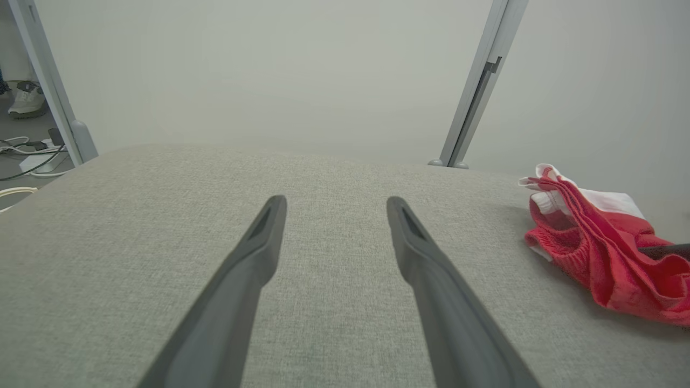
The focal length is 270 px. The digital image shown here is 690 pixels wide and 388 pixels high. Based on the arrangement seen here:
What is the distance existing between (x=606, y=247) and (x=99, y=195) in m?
0.467

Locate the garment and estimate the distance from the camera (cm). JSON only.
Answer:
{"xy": [598, 253], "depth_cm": 19.3}

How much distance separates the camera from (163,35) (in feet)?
1.863

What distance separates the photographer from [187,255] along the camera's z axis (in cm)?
20.9

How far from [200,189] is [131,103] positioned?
575 mm

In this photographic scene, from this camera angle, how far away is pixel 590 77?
591mm

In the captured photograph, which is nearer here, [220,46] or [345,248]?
[345,248]

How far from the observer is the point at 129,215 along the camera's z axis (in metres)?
0.245

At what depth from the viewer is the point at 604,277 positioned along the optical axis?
18.5 centimetres

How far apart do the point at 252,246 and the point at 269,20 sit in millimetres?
610

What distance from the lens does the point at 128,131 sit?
699 mm

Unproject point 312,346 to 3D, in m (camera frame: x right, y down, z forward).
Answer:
(-0.020, 0.099, 0.160)

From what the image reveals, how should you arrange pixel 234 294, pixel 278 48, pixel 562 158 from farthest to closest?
1. pixel 562 158
2. pixel 278 48
3. pixel 234 294

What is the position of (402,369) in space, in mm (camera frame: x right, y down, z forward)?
(34, 110, 154)

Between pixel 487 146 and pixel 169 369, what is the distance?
2.564 feet

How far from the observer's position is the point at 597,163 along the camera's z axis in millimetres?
708

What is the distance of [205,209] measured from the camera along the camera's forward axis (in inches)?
10.20

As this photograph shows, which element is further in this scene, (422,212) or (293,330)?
(422,212)
